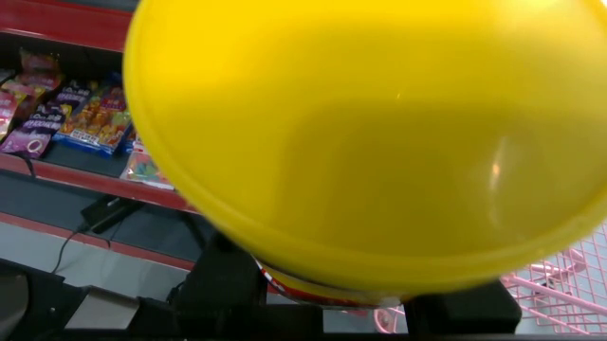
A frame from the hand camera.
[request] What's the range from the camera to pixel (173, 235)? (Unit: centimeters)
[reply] Its depth is about 105.2 centimeters.
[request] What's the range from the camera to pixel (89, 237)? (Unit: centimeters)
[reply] Its depth is about 104.5 centimeters.
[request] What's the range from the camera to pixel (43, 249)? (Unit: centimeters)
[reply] Its depth is about 110.0 centimeters.
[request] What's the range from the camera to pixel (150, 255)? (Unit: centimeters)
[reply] Its depth is about 104.5 centimeters.
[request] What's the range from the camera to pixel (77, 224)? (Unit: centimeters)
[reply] Its depth is about 105.4 centimeters.
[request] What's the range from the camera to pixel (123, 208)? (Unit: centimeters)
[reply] Its depth is about 106.3 centimeters.
